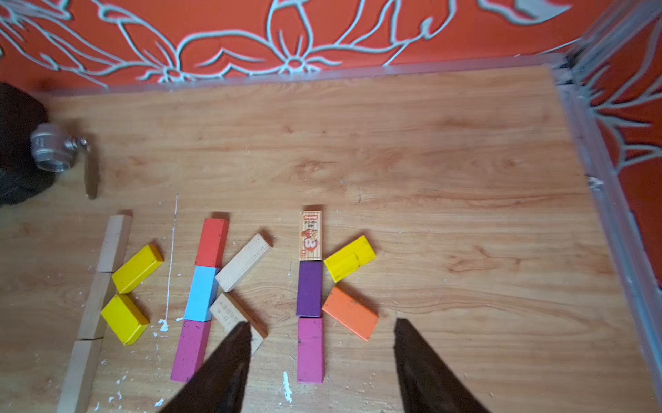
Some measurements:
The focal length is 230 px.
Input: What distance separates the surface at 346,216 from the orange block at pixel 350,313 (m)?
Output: 0.11 metres
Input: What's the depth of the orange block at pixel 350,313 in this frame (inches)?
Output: 11 inches
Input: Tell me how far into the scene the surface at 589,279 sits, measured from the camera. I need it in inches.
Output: 11 inches
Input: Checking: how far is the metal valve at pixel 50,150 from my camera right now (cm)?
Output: 37 centimetres
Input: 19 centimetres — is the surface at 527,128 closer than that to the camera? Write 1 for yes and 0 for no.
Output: 0
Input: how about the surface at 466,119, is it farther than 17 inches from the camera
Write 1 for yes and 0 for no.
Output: 0
